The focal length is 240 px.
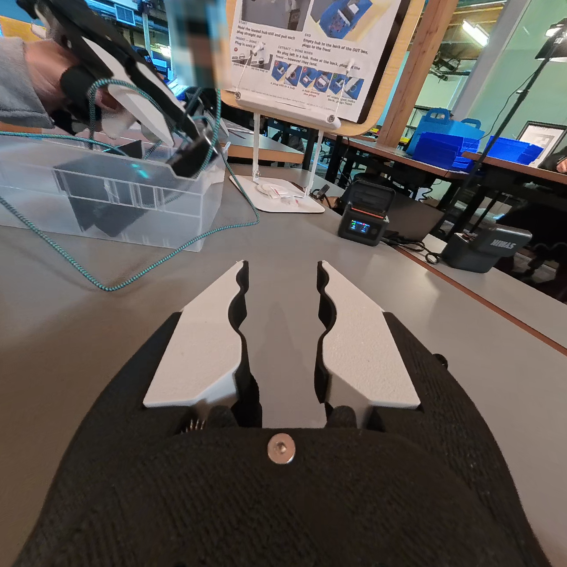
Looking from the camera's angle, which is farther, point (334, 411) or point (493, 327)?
point (493, 327)

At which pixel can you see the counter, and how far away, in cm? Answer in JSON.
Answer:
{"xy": [92, 322], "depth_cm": 19.4}

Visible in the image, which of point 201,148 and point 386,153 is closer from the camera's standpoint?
point 201,148

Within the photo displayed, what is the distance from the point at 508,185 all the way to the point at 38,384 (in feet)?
5.979

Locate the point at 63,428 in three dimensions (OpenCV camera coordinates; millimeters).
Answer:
(-125, 83, 135)

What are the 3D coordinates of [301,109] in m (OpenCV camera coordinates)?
(0.032, -0.314, 0.428)

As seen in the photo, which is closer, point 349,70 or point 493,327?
point 493,327

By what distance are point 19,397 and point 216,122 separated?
275 mm

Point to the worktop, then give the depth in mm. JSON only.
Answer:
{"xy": [306, 245], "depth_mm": 381}

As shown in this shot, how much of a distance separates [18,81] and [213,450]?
0.373 metres

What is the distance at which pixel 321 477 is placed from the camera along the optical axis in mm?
46

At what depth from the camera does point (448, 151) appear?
57.90 inches

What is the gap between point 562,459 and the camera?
17.9 centimetres

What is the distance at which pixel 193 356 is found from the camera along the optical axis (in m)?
0.075

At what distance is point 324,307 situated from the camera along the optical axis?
105 millimetres

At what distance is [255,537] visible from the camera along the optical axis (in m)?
0.039

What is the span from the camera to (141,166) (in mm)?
232

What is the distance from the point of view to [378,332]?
0.084m

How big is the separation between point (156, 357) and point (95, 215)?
0.272m
